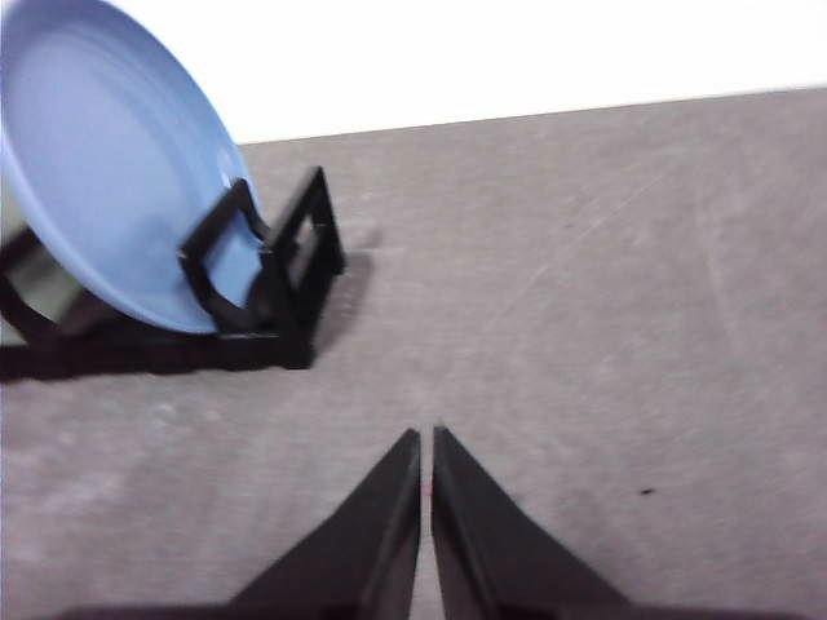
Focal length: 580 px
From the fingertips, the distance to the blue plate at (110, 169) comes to 30 centimetres.
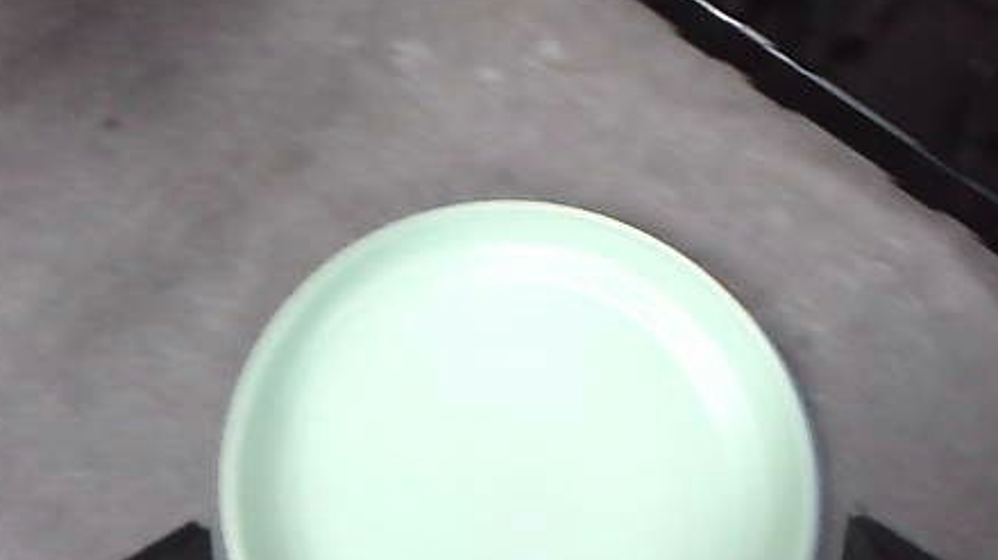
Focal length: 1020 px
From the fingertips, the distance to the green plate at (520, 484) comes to 26 centimetres.
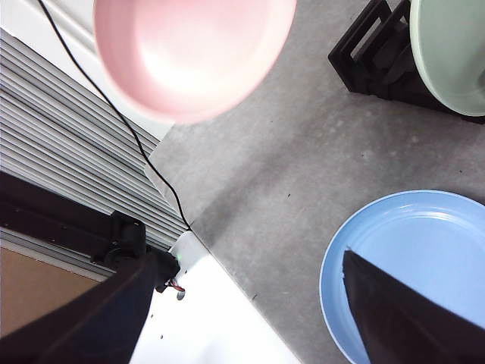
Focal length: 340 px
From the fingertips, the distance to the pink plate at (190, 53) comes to 25 centimetres.
